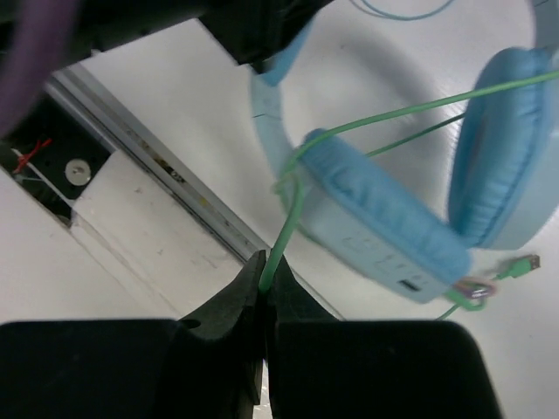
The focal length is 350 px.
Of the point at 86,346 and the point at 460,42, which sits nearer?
the point at 86,346

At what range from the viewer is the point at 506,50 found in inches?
7.23

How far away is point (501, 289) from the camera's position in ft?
1.058

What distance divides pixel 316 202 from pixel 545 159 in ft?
0.382

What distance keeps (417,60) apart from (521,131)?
17.5cm

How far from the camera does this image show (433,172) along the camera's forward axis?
0.322 m

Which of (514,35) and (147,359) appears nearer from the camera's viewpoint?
(147,359)

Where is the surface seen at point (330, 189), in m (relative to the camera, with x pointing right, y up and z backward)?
(0.026, 0.012, -0.180)

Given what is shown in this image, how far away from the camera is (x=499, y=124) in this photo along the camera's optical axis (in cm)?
17.7

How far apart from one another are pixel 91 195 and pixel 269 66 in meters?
0.291

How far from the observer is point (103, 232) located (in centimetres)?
37.8

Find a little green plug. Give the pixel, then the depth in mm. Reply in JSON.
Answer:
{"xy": [522, 262], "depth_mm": 316}

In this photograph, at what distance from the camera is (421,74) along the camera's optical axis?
315 mm

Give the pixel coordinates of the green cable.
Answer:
[288,223]

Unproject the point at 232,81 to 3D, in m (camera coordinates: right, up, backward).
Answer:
(-0.048, 0.130, -0.342)

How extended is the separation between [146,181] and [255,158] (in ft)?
0.394

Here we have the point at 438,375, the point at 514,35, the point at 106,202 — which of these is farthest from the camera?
the point at 106,202

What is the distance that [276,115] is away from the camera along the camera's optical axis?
23.1 cm

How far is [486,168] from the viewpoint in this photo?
0.608ft
